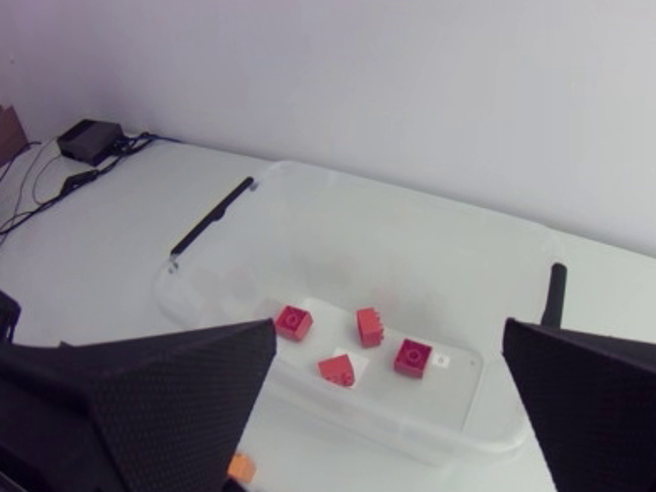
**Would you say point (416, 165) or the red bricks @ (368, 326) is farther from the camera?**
Of point (416, 165) and the red bricks @ (368, 326), the one sitting further away is point (416, 165).

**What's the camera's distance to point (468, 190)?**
The depth of point (468, 190) is 55.1 centimetres.

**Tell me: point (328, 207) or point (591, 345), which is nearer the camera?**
Between point (328, 207) and point (591, 345), the one closer to the camera is point (591, 345).

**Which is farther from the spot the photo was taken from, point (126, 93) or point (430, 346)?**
Of point (126, 93) and point (430, 346), the one sitting further away is point (126, 93).

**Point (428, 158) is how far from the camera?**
The distance between the camera and point (428, 158) comes out to 55.0 centimetres.

